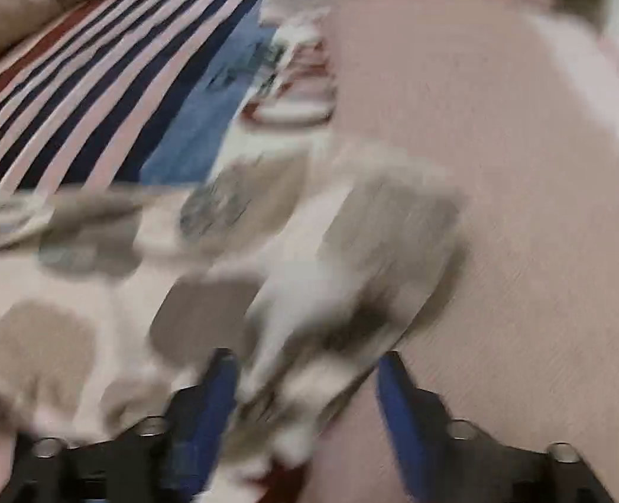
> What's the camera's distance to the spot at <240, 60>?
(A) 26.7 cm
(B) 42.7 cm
(B)
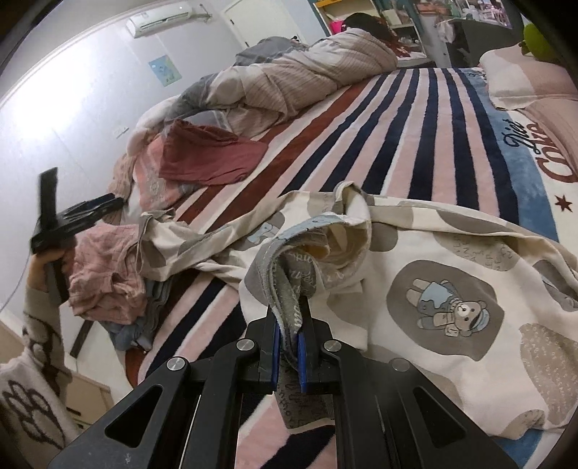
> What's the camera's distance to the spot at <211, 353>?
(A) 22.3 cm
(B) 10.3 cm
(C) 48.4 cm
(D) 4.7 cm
(A)
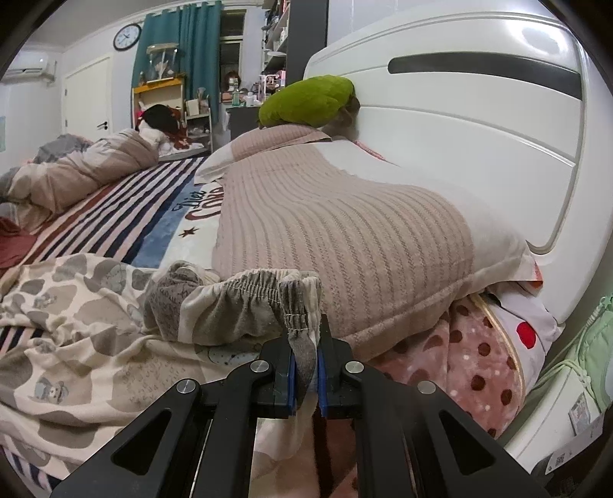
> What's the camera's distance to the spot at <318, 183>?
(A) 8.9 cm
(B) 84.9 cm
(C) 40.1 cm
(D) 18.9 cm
(C)
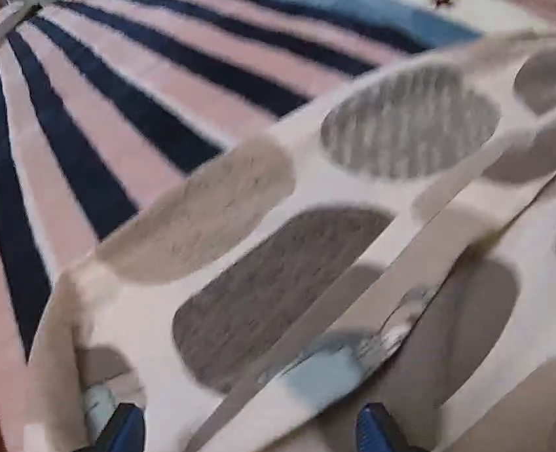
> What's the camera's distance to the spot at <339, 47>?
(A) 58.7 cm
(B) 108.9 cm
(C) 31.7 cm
(C)
